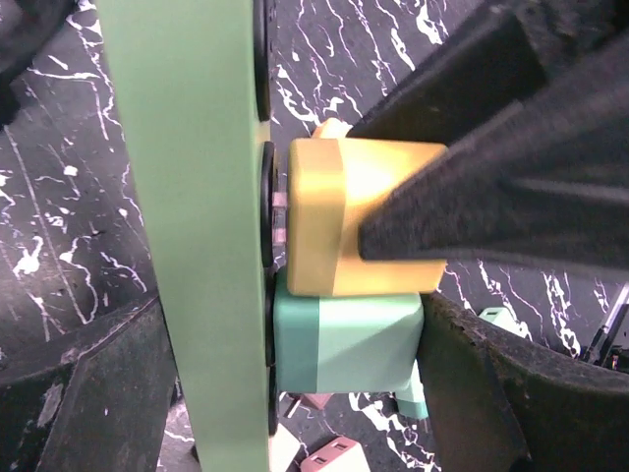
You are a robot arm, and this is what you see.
[request] Depth to the point at (45, 73), please. In cm, please.
[reply] approximately 23.7 cm
[request] What's the range from the camera to the point at (555, 53) in cm?
[reply] approximately 10.6 cm
[request] the point at (170, 324) further than 5.9 cm from cam
True or false?
[reply] true
[request] Compute the depth of the point at (217, 319) in camera coordinates. In cm, please.
[reply] approximately 11.7 cm
[request] The point at (79, 71) vs the point at (95, 442): is the first one farther from the camera? True or false?
[reply] true
[request] Measure the straight-line distance from the point at (217, 319) to the point at (79, 71). In cm, please.
[reply] approximately 21.0 cm
[request] Compute the depth of the point at (324, 238) in camera coordinates. In cm, please.
[reply] approximately 10.6 cm
[request] What is the distance between the point at (95, 442) and the point at (45, 73), measured point to point in cm?
[reply] approximately 23.1 cm
